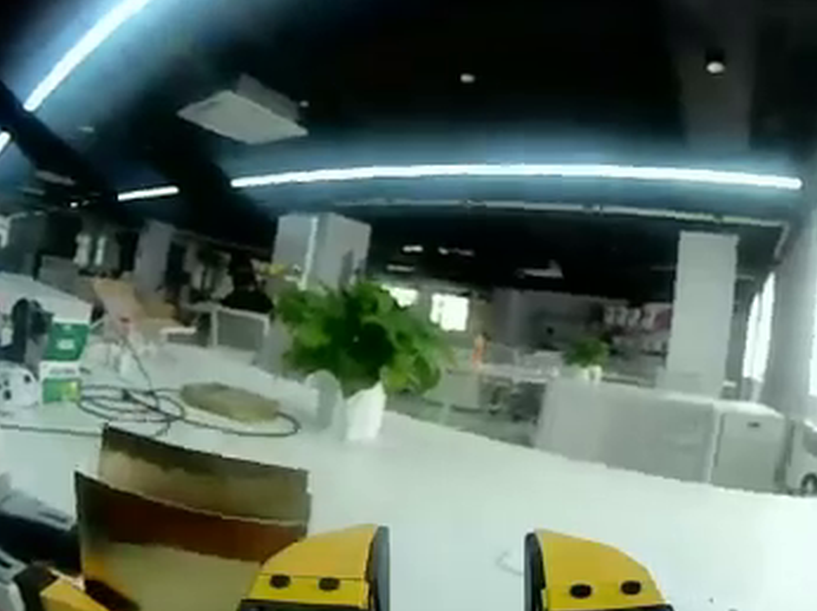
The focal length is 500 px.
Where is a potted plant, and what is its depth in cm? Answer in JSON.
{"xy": [586, 355], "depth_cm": 384.3}
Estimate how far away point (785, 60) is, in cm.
240.7
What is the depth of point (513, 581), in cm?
45.7
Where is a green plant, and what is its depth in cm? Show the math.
Pixel: (350, 331)
Edge pixels: (292, 340), (443, 335)
Apparent span = √((443 - 292)² + (340 - 335)²) = 151 px
Real span ≈ 29.4 cm
Distance = focal length × real span / apparent span = 500 × 29.4 / 151 = 97.4 cm
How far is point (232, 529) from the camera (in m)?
0.190
